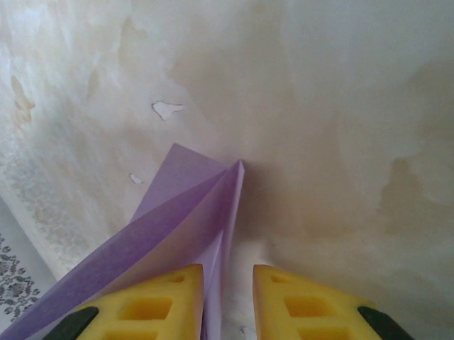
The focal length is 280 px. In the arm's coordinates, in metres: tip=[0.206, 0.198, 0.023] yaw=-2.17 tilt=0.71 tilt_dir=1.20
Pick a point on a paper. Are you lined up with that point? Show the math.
Paper: at (199, 196)
Going straight down, the gripper lands at: (253, 252)
Error right in the picture ≈ -0.023 m
Error up in the picture ≈ 0.017 m
Picture right, in the arm's axes = (cos(yaw), sin(yaw)) = (cos(-2.17), sin(-2.17)) = (-0.564, -0.826)
Picture up, in the arm's axes = (-sin(yaw), cos(yaw)) = (0.826, -0.564)
Move = error right * picture right + error up * picture up = -0.023 * (-0.564, -0.826) + 0.017 * (0.826, -0.564) = (0.027, 0.009) m
Goal = tip + move = (0.206, 0.198) + (0.027, 0.009) = (0.233, 0.207) m
Distance to move = sqrt(0.027^2 + 0.009^2) = 0.028 m
Lined up (within 0.02 m)? 0.028 >= 0.02, so no
